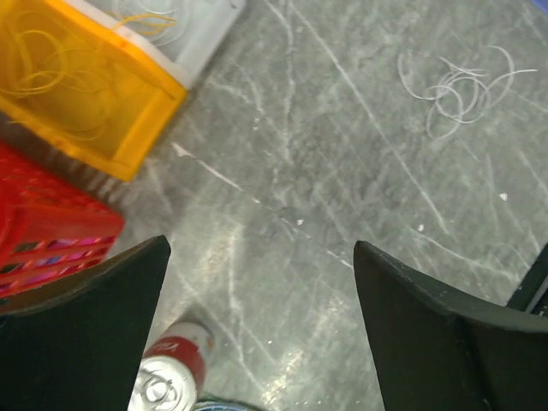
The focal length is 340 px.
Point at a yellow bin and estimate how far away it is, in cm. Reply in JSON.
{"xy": [118, 92], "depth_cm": 39.1}
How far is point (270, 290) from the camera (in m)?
0.39
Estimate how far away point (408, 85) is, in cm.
39.9
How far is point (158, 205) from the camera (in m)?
0.39
